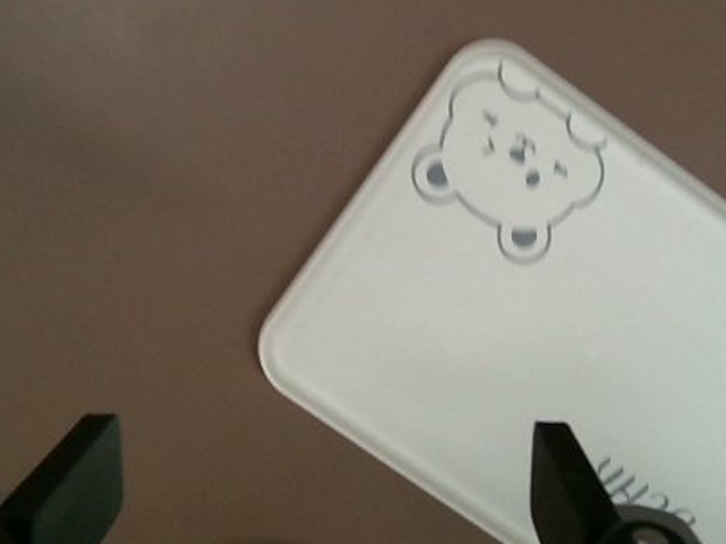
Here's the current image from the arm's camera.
Operator: Which way should I jog the tool to line it up with the tray at column 523, row 269, left or right?
Robot: Right
Operator: How far must you still advance to be level with the tray at column 523, row 269?
Robot: Around 29.7 centimetres
